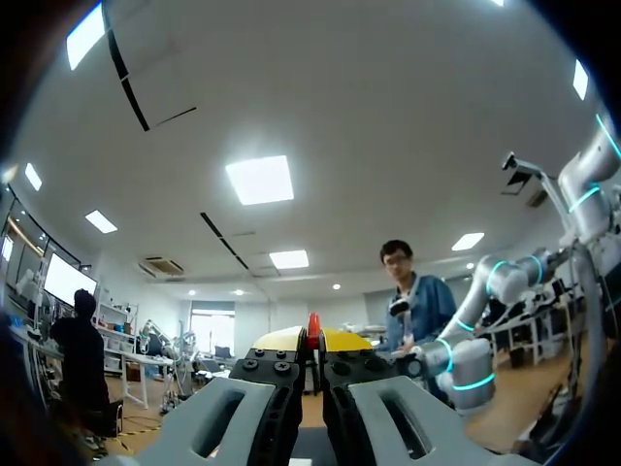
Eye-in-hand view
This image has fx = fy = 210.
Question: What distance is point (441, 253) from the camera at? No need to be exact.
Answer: about 396 centimetres

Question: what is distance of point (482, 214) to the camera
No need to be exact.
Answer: about 273 centimetres

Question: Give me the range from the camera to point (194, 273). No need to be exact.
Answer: about 374 centimetres

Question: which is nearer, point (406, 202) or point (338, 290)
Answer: point (406, 202)

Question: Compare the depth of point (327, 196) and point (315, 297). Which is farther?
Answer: point (315, 297)

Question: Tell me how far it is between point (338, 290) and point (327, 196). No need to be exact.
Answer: about 321 centimetres

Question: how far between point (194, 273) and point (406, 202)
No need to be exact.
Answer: about 409 centimetres

